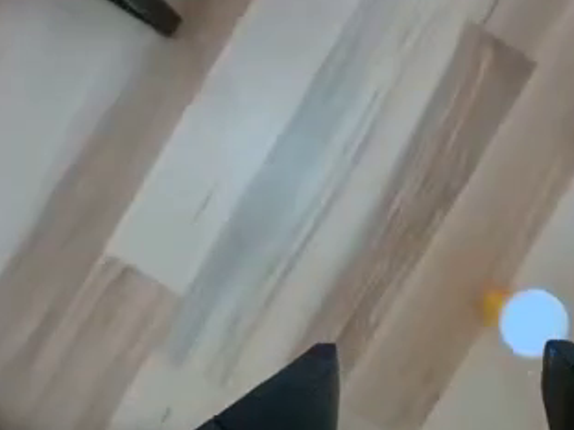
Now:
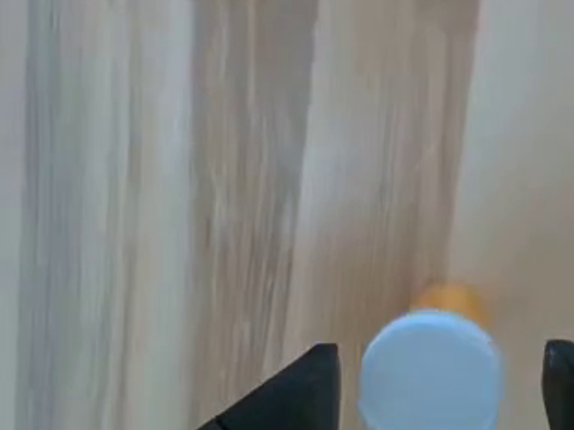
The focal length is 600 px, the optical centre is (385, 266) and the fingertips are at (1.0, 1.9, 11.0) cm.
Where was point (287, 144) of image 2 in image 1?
[454, 184]
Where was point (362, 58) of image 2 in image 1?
[515, 157]
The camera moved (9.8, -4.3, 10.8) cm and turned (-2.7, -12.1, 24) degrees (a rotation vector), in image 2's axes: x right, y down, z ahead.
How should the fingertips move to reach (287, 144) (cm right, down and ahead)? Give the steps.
In image 1: (454, 184)
Lens distortion: small
Without the rotation = (454, 184) rotated by (2.7, 12.1, -24) degrees = (537, 103)
Shift in x = 537 - 287 = 250 px
Pixels from centre = 537 - 385 = 152 px
Depth = (focal length * move right - pixels from centre * move ahead) / shift = (600 * 9.8 - 152 * 10.8) / 250 = (5880 - 1641.6) / 250 = 4238.4 / 250 = 17.0 cm
Right of the camera = (x - centre x) * depth / focal length = (287 - 385) * 17.0 / 600 = -2.8 cm
Down from the camera = (y - centre y) * depth / focal length = (144 - 266) * 17.0 / 600 = -3.5 cm
Offset = (right, down, depth) - fingertips = (-2.8, -3.5, 17.0) - (1.0, 1.9, 11.0) = (-3.8, -5.4, 6.0) cm
Between the fingers? no
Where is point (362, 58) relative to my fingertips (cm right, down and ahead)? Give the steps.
In image 1: (515, 157)
Lens distortion: small
Without the rotation = (515, 157) rotated by (2.7, 12.1, -24) degrees = (587, 46)
Shift in x = 587 - 362 = 225 px
Pixels from centre = 587 - 385 = 202 px
Depth = (focal length * move right - pixels from centre * move ahead) / shift = (600 * 9.8 - 202 * 10.8) / 225 = (5880 - 2181.6) / 225 = 3698.4 / 225 = 16.4 cm
Right of the camera = (x - centre x) * depth / focal length = (362 - 385) * 16.4 / 600 = -0.6 cm
Down from the camera = (y - centre y) * depth / focal length = (58 - 266) * 16.4 / 600 = -5.7 cm
Offset = (right, down, depth) - fingertips = (-0.6, -5.7, 16.4) - (1.0, 1.9, 11.0) = (-1.6, -7.6, 5.4) cm
Between the fingers? no
